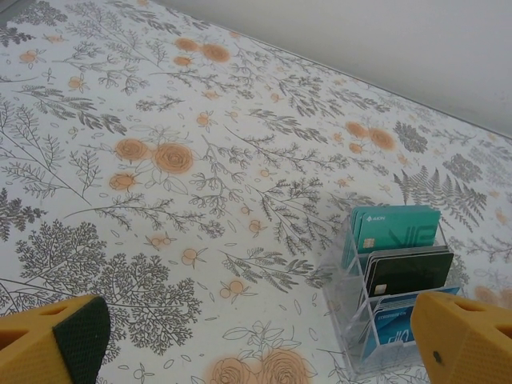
If the rack at (346, 298) were dragged vertically to the bottom of the photo, would the bottom-right quarter contain it?
(a) no
(b) yes
Answer:
b
Scanning the image from left to right, would you reach the black card at (410, 268) after or before the gripper?
(a) after
(b) before
Answer:
a
